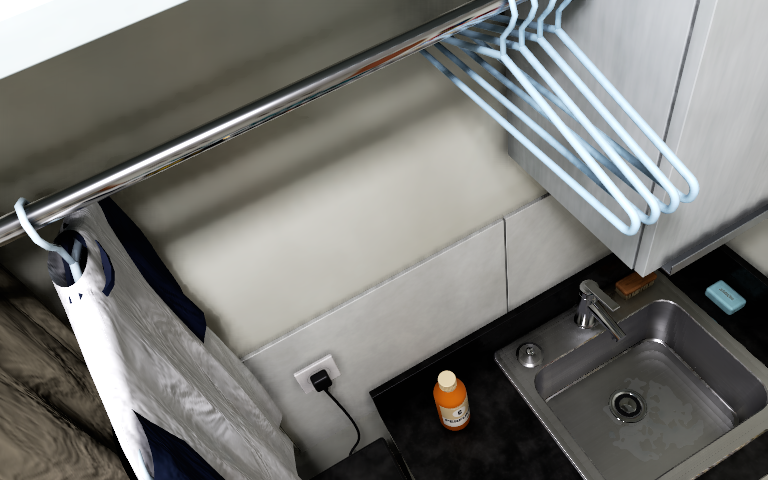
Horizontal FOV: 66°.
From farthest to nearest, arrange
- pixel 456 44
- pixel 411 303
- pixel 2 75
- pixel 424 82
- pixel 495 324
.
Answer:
1. pixel 495 324
2. pixel 411 303
3. pixel 424 82
4. pixel 456 44
5. pixel 2 75

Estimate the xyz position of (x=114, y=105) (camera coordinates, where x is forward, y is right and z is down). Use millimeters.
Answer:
(678, -306, -153)

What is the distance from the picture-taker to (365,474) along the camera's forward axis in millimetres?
1257

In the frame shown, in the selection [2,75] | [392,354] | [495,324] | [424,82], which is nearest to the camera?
[2,75]

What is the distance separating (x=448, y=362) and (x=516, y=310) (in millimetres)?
205

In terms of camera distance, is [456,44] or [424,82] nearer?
[456,44]

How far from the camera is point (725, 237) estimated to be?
0.85 meters

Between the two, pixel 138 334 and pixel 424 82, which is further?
pixel 424 82

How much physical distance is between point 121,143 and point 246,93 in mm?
160

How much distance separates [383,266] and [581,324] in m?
0.64

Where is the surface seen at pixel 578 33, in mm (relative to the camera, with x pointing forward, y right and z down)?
(721, 235, -249)

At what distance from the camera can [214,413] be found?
2.252 feet

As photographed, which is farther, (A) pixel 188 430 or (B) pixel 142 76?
(B) pixel 142 76

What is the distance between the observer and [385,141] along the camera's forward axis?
0.91 meters

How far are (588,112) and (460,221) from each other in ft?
1.29

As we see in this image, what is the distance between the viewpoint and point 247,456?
76.7cm

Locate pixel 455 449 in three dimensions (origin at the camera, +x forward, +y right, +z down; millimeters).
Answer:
(1356, 162, 476)

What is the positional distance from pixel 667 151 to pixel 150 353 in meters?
0.52

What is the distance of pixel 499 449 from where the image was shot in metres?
1.34

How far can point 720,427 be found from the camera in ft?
4.71

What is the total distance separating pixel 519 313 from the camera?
4.679 feet

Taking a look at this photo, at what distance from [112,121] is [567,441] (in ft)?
3.68

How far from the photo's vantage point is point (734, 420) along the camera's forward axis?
1.44 m
